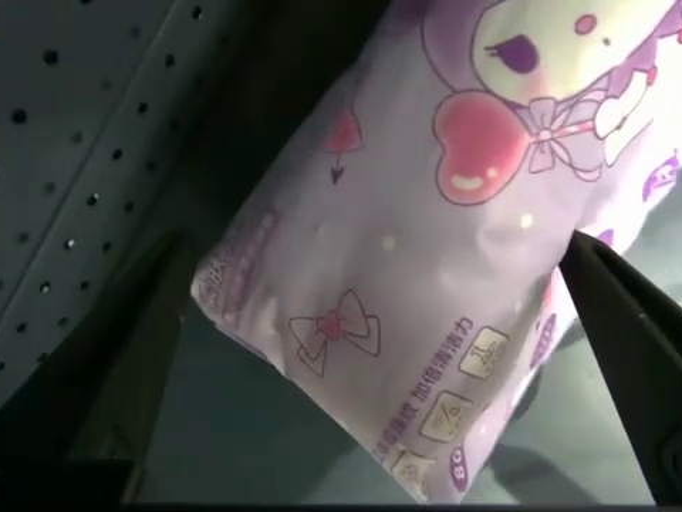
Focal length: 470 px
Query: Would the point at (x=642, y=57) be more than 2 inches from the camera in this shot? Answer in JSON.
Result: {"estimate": true}
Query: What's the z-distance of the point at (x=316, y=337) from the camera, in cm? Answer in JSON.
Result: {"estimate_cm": 12.5}
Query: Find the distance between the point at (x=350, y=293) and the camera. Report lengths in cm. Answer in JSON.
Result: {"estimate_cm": 11.8}
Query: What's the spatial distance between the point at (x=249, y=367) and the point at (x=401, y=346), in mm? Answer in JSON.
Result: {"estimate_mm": 154}
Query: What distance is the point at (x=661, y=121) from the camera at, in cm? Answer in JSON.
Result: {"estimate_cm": 12.0}
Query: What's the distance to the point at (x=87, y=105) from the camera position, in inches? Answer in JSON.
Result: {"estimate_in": 8.6}
